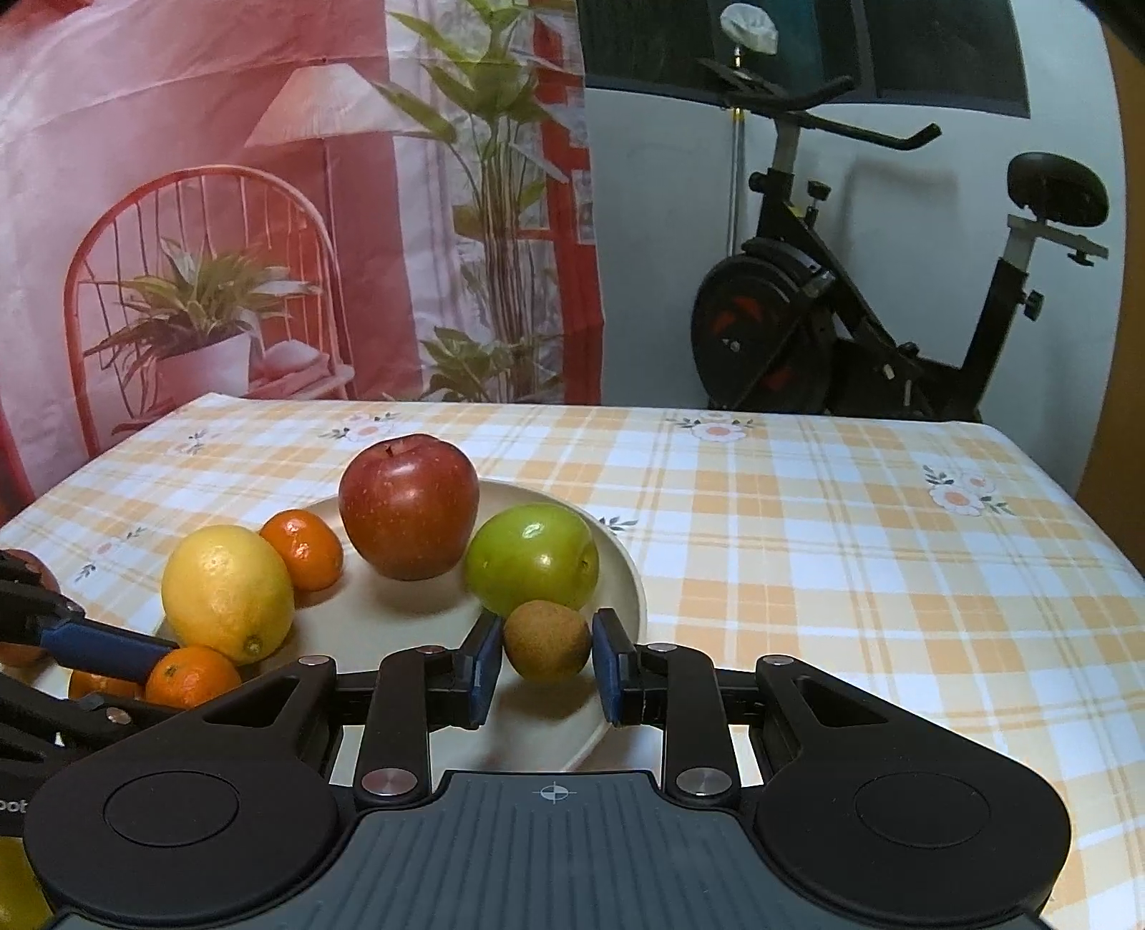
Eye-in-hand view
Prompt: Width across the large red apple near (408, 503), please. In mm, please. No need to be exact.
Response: 57

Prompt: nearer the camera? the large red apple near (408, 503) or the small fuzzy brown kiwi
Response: small fuzzy brown kiwi

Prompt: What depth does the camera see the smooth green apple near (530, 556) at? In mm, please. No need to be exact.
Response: 179

